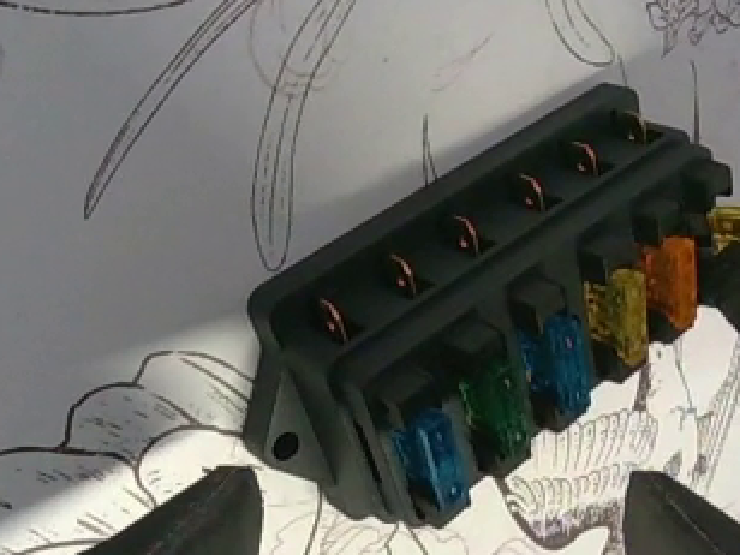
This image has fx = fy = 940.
The extra depth of the surface at [589, 159] over the surface at [145, 536] is 0.074 m.
The depth of the fuse box near [486, 311] is 0.160 m.
The distance from the camera to the surface at [433, 450] is 0.151 m.
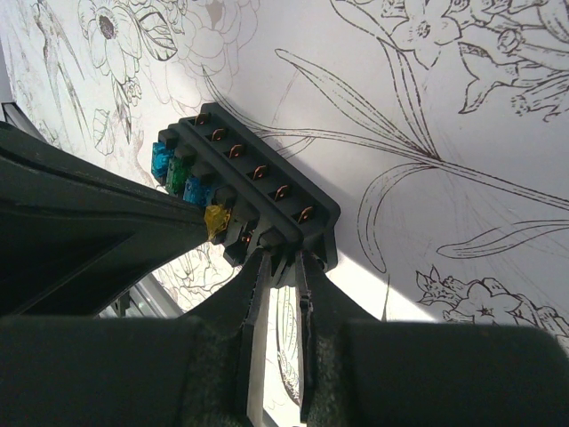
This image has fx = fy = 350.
The depth of the yellow fuse near [215, 220] is 0.153 m.
The distance from the camera to the surface at [47, 402] is 0.030 m.
